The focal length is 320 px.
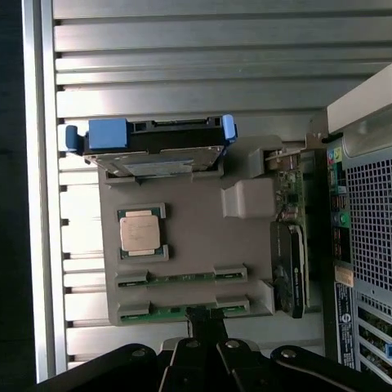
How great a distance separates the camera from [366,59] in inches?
15.81

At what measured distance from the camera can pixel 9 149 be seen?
1.218m

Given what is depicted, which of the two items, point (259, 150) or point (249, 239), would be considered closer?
point (259, 150)

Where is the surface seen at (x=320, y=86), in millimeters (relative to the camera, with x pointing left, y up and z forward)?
(-153, 135, 398)

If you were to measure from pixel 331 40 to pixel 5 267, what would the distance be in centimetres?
128.1

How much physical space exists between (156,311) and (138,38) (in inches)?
12.77

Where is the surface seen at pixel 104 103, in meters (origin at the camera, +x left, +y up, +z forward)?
(0.110, 0.111, 0.383)

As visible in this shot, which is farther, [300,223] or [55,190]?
[55,190]

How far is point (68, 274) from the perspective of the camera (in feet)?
1.220

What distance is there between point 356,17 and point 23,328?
1.362 m

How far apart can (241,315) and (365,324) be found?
131 mm

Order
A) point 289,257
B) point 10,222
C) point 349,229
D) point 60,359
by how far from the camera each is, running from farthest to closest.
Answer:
point 10,222 > point 60,359 > point 349,229 > point 289,257

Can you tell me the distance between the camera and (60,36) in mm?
385

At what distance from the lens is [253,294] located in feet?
1.221

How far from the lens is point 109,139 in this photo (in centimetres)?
22.0

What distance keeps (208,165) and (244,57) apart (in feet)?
0.552

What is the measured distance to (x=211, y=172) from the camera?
13.32 inches

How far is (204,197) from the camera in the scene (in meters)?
0.375

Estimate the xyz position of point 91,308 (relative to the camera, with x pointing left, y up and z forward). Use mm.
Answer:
(122, -132, 370)

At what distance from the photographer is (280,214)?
338 millimetres

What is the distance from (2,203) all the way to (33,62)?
1008 millimetres

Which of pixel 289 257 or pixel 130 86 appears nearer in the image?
pixel 289 257

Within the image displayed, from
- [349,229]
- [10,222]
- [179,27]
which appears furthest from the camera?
[10,222]
